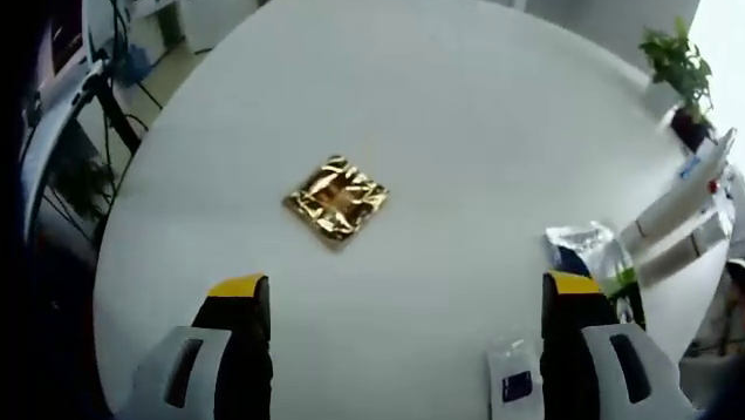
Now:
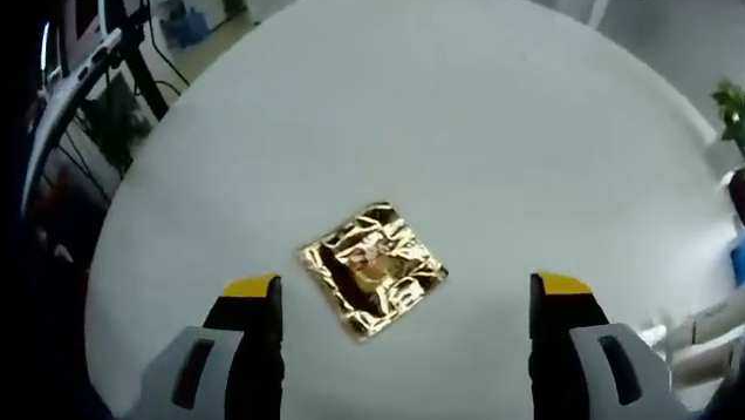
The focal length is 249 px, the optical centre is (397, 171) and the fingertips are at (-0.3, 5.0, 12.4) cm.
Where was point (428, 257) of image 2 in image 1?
[376, 185]
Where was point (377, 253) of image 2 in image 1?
[339, 189]
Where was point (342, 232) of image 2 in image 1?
[312, 180]
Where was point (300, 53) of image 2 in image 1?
[256, 67]
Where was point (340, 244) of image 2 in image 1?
[312, 188]
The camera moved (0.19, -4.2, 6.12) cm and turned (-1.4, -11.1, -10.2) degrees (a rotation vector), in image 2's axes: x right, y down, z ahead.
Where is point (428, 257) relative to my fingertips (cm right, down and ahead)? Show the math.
In image 1: (376, 185)
Lens distortion: small
Without the rotation = (376, 185) rotated by (1.4, 11.1, 10.2) degrees = (423, 179)
Shift in y = 179 - 257 = -78 px
Pixels from centre = 179 - 171 = 8 px
Depth = (focal length * move down - pixels from centre * move ahead) / shift = (249 * (-4.2) - 8 * 6.12) / (-78) = (-1045.8 - 48.96) / (-78) = -1094.76 / (-78) = 14.0 cm
Right of the camera ≈ 1.8 cm
Down from the camera ≈ 5.1 cm
From the fingertips = (right, down, depth) - fingertips = (1.8, 5.1, 14.0) - (-0.3, 5.0, 12.4) = (2.1, 0.1, 1.6) cm
Would the fingertips close on that exact spot? no
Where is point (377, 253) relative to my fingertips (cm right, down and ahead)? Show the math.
In image 1: (339, 189)
Lens distortion: small
Without the rotation = (339, 189) rotated by (1.4, 11.1, 10.2) degrees = (386, 176)
Shift in y = 176 - 253 = -77 px
Pixels from centre = 176 - 171 = 5 px
Depth = (focal length * move down - pixels from centre * move ahead) / shift = (249 * (-4.2) - 5 * 6.12) / (-77) = (-1045.8 - 30.6) / (-77) = -1076.4 / (-77) = 14.0 cm
Right of the camera ≈ -1.2 cm
Down from the camera ≈ 4.8 cm
From the fingertips = (right, down, depth) - fingertips = (-1.2, 4.8, 14.0) - (-0.3, 5.0, 12.4) = (-0.9, -0.2, 1.6) cm
Would the fingertips close on that exact spot? no
